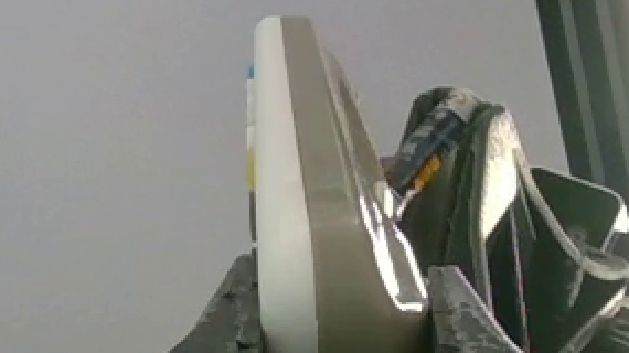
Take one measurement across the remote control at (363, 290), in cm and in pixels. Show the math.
Actual size ≈ 2.0 cm
Endpoints: (259, 297), (425, 287)
Size in the image = sqrt((425 - 259)^2 + (297 - 287)^2) = 166 px
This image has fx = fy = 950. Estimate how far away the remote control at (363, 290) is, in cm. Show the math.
Depth = focal length * actual size / size in the image = 950 * 2.0 / 166 = 11.4 cm
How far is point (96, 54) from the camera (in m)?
0.801
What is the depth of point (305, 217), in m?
0.117
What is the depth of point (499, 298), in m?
0.253
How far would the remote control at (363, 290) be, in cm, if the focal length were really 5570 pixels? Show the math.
Depth = focal length * actual size / size in the image = 5570 * 2.0 / 166 = 67.1 cm
